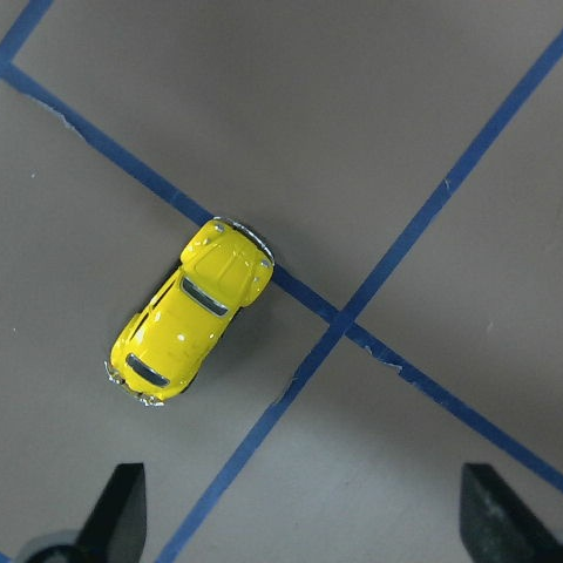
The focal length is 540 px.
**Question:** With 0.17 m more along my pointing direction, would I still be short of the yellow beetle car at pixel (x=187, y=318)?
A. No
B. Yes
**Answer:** A

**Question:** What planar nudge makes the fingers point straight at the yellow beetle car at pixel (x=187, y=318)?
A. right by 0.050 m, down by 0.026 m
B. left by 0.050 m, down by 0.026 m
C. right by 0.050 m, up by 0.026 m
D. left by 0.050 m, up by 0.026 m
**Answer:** D

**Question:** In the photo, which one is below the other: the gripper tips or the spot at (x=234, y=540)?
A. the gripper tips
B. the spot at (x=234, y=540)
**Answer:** B

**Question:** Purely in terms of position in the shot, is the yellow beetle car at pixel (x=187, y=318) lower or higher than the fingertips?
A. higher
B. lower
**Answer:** A

